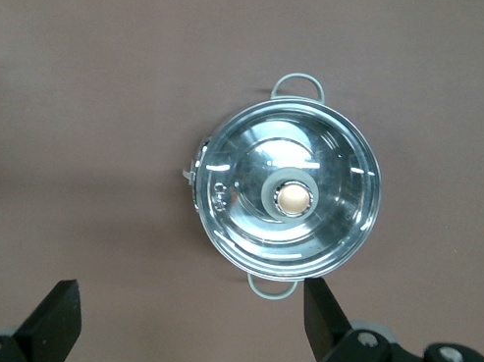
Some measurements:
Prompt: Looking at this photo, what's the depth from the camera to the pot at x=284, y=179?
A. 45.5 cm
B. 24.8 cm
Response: A. 45.5 cm

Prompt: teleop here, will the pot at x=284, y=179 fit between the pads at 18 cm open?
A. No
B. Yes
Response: A. No

